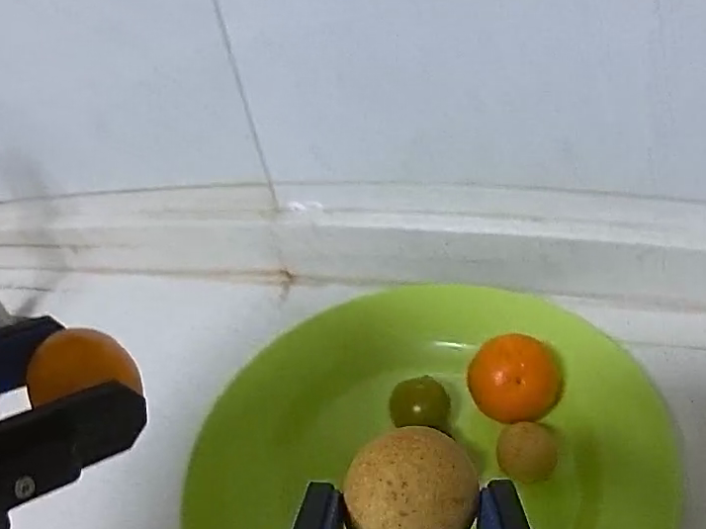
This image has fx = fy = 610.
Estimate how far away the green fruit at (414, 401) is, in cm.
27.4
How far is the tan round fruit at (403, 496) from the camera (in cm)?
11.6
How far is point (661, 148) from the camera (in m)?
0.267
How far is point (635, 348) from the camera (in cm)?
30.3
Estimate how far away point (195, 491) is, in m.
0.257
